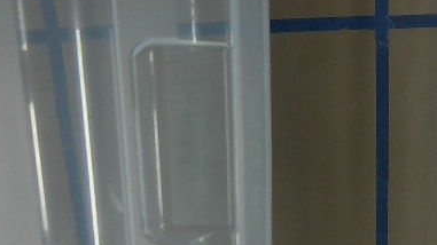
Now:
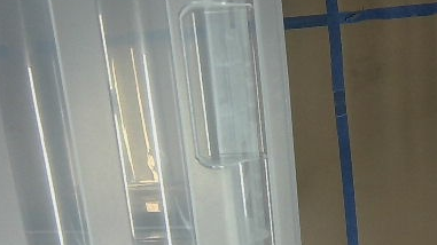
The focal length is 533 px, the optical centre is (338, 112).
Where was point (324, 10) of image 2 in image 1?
[40, 23]
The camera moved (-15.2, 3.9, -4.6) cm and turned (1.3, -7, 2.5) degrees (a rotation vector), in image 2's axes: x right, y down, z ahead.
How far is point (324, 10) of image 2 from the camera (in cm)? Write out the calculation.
In image 1: (40, 23)
Lens distortion: small
With the camera's turn undone = (40, 23) rotated by (-1.3, 7, -2.5) degrees = (118, 51)
Disparity in x = 118 - 324 = -206 px
Pixels from centre = 118 - 338 = -220 px
Depth = (focal length * move right - pixels from centre * move ahead) / disparity = (533 * (-15.2) - (-220) * (-4.6)) / (-206) = (-8101.6 - 1012) / (-206) = -9113.6 / (-206) = 44.2 cm
